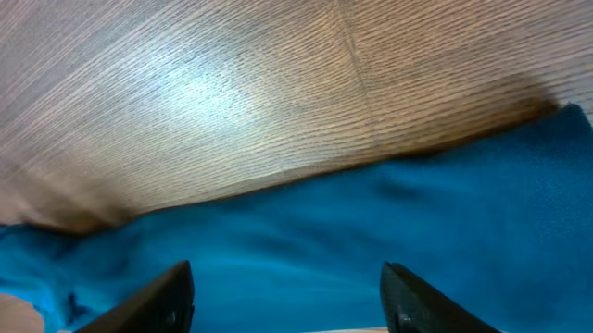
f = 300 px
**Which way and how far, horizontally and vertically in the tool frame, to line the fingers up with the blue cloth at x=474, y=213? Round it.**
Shift 0.10 meters to the right and 0.02 meters down.

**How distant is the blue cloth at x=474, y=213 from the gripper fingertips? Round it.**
Around 0.12 meters to the blue cloth at x=474, y=213.

